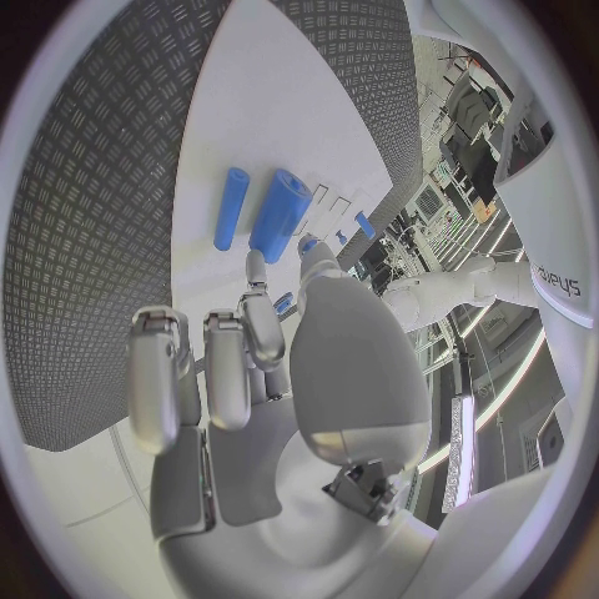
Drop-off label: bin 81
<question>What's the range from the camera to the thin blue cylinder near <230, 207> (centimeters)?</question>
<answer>9.6 cm</answer>
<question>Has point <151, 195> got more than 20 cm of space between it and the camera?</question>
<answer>nope</answer>
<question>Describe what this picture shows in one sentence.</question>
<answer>A fisheye view of a silver-grey robotic hand reaching toward several blue parts, including two cylinders, on a white surface, with a cluttered workspace on the right.</answer>
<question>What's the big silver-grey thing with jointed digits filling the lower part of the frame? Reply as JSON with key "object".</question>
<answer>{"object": "robot hand"}</answer>
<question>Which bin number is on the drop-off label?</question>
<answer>The drop-off label says bin 81.</answer>
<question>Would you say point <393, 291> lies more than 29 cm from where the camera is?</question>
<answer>yep</answer>
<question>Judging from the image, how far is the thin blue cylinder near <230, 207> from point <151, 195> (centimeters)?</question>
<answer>5.0 cm</answer>
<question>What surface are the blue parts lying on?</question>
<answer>A smooth white surface</answer>
